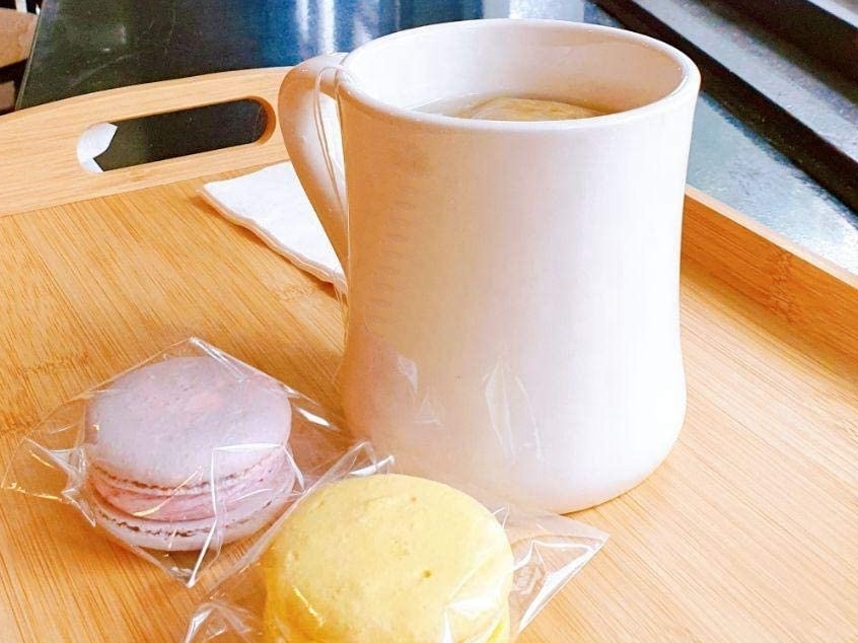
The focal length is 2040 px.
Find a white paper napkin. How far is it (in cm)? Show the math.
Pixel: (278, 217)
Edge pixels: (231, 177), (346, 282)
Apparent size = √((346 − 231)² + (282 − 177)²) = 156 px
Actual size ≈ 4.7 cm
Distance from the camera = focal length × actual size / apparent size = 2040 × 4.7 / 156 = 61.5 cm
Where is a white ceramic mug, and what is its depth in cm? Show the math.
Pixel: (505, 249)
Edge pixels: (458, 24), (560, 507)
Apparent size = √((560 − 458)² + (507 − 24)²) = 494 px
Actual size ≈ 11.0 cm
Distance from the camera = focal length × actual size / apparent size = 2040 × 11.0 / 494 = 45.4 cm
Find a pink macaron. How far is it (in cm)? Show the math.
Pixel: (189, 452)
Edge pixels: (87, 476), (290, 426)
Apparent size = √((290 − 87)² + (476 − 426)²) = 209 px
Actual size ≈ 4.8 cm
Distance from the camera = focal length × actual size / apparent size = 2040 × 4.8 / 209 = 46.9 cm
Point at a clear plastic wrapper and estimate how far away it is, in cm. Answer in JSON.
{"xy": [381, 604], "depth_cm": 41.6}
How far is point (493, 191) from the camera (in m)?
0.435
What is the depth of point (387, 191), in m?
0.446
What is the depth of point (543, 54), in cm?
48.9
